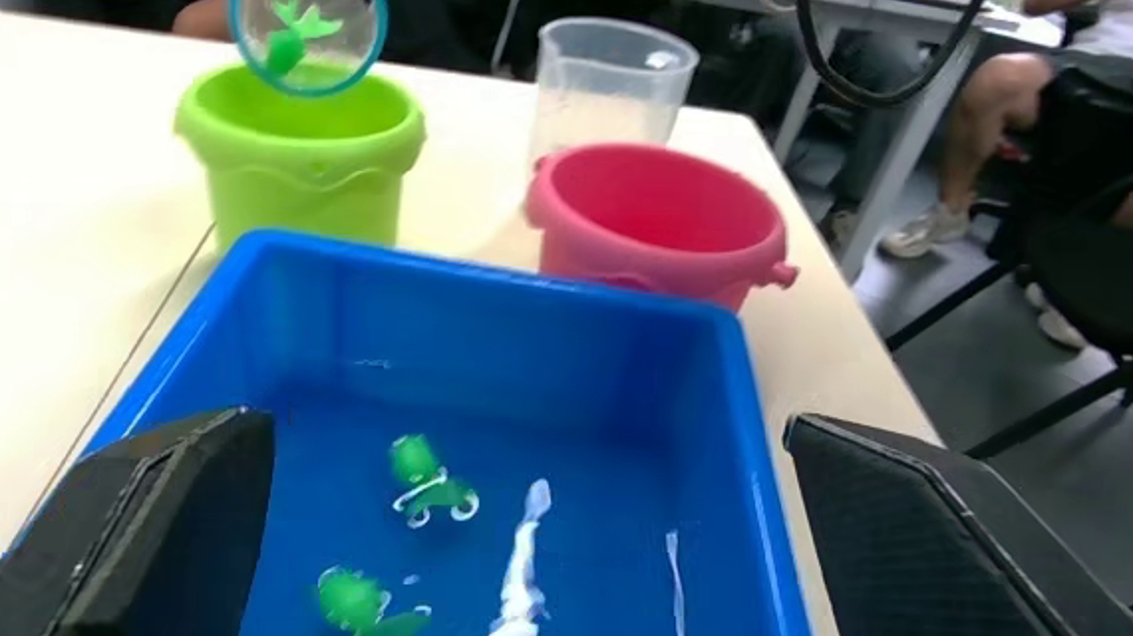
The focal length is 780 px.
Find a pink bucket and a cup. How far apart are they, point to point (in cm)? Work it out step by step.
Pink bucket: pixel (623, 193), depth ≈ 40.2 cm
Cup: pixel (615, 84), depth ≈ 43.9 cm
Difference across the image ≈ 7.2 cm
Depth difference = 43.9 − 40.2 = 3.7 cm
Total distance = √(difference across the image² + depth difference²) = √(7.2² + 3.7²) = 8.1 cm
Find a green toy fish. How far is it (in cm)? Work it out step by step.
Position in the image: (354, 603)
Opposite edges: (339, 626), (428, 620)
Span in the image = √((428 − 339)² + (626 − 620)²) = 89 px
True span ≈ 2.7 cm
Depth = focal length × true span ÷ span in the image = 780 × 2.7 ÷ 89 = 23.7 cm
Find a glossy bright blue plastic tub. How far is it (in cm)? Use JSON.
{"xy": [615, 394], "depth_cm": 30.1}
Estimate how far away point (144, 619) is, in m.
0.060
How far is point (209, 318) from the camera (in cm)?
24.0
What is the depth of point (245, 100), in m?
0.376
